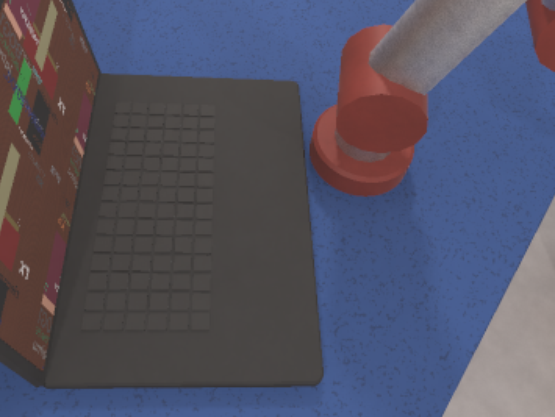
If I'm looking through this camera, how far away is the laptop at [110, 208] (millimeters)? 584
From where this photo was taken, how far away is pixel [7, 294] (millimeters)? 432
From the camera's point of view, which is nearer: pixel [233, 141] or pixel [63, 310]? pixel [63, 310]
